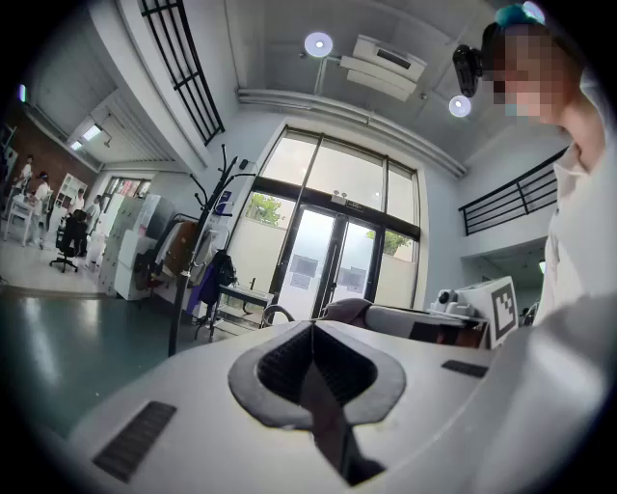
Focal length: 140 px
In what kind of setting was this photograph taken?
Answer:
It was taken indoors, in a spacious room resembling a workshop or laboratory.
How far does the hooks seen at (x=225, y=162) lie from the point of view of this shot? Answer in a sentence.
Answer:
The hooks seen at (x=225, y=162) sit 0.72m from the camera.
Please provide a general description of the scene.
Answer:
The wide-angle view shows a bright, high-ceilinged interior with tall glazed doors, a dark coat stand and ceiling lights. A person in a white garment, wearing a dark device at the head, is close to the camera on the right. Several other people are visible in the background on the left.
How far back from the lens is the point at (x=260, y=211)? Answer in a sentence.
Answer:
The distance between the camera and the point at (x=260, y=211) comes out to 2.51m.
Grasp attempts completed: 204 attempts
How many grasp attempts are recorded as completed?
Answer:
204 attempts
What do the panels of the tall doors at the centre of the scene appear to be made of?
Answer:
The door panels appear to be made of glass.
